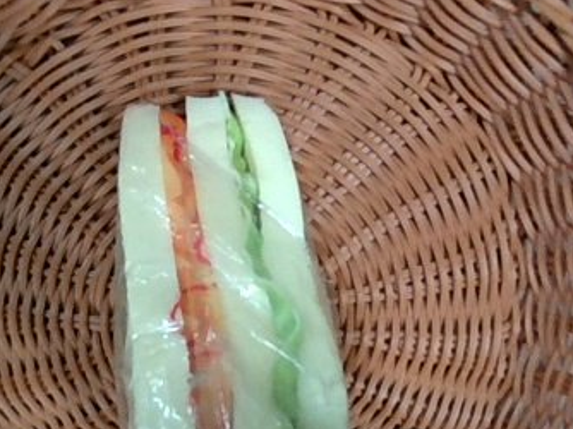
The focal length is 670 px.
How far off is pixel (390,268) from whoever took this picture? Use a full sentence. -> The range from the camera to pixel (390,268) is 232 mm.
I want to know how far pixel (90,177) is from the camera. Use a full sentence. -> In camera coordinates, pixel (90,177) has a depth of 226 mm.
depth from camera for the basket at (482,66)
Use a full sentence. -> In this image, the depth of the basket at (482,66) is roughly 207 mm.
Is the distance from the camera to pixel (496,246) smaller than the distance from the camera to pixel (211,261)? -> no
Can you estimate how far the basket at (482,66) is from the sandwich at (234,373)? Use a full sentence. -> Between the sandwich at (234,373) and the basket at (482,66), the distance is 125 mm.
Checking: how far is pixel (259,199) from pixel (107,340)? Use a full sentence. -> distance from pixel (259,199) to pixel (107,340) is roughly 90 mm
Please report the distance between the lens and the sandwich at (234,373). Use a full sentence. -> The sandwich at (234,373) sits 146 mm from the camera.
